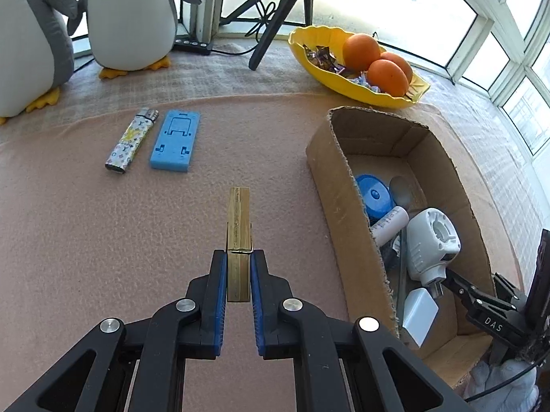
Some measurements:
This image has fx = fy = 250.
Query: Before I do anything, I need to know how wide the gold bar is. Reply in plain English.
Result: Just about 13 millimeters.
Query: Guess how far the gold bar is from the lens. Reply in plain English.
Result: Somewhere near 122 millimeters.
